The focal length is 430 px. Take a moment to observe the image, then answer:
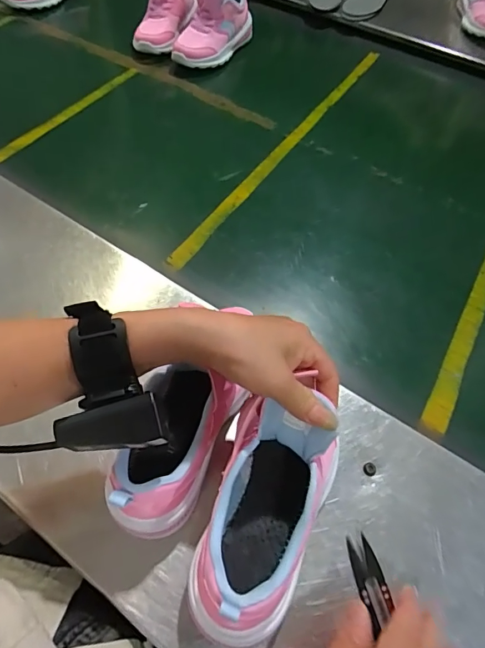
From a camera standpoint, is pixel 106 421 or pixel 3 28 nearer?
pixel 106 421

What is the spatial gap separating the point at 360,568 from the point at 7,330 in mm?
325

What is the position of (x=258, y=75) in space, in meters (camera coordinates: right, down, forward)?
(0.033, -0.519, 0.856)

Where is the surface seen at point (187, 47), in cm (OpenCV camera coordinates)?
(-9.9, -49.6, 72.8)

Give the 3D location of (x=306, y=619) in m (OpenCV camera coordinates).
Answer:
(0.049, 0.227, 0.357)

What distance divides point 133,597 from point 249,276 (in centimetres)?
34.6

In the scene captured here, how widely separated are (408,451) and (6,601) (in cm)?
34.2

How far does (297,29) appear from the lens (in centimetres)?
85.7

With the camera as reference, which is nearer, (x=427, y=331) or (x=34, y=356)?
(x=34, y=356)

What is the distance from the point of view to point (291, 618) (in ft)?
1.172

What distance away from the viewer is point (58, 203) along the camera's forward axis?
22.34 inches

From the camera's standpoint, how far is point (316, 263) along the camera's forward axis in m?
0.557

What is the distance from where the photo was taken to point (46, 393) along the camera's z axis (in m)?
0.277

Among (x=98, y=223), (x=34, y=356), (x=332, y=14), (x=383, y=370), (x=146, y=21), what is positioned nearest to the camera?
(x=34, y=356)

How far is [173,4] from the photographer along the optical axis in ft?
2.502

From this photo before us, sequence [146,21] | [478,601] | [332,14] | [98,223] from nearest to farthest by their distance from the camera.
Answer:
[478,601] < [98,223] < [146,21] < [332,14]

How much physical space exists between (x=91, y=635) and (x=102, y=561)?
0.159ft

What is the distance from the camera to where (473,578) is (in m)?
0.376

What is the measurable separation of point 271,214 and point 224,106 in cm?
26.3

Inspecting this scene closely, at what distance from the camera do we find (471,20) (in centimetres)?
78.0

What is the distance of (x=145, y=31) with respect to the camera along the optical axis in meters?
0.757

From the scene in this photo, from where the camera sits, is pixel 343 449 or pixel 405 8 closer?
pixel 343 449

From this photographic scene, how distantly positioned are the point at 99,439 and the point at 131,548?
139 mm
